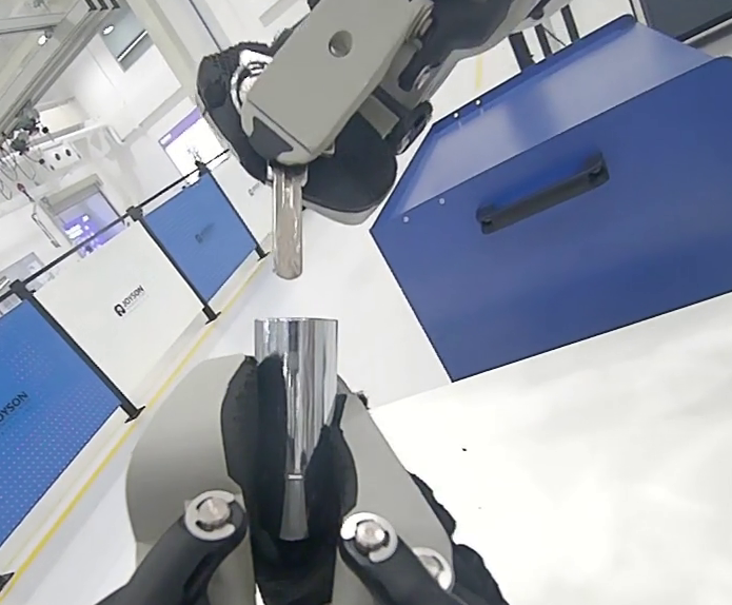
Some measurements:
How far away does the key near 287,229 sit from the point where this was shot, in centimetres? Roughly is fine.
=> 13 cm.
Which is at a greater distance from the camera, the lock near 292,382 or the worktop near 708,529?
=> The worktop.
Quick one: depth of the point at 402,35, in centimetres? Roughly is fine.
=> 13 cm.
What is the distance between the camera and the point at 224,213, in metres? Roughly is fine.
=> 5.58 m.
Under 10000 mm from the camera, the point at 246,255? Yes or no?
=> Yes.
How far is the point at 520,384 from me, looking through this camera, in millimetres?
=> 618 mm.
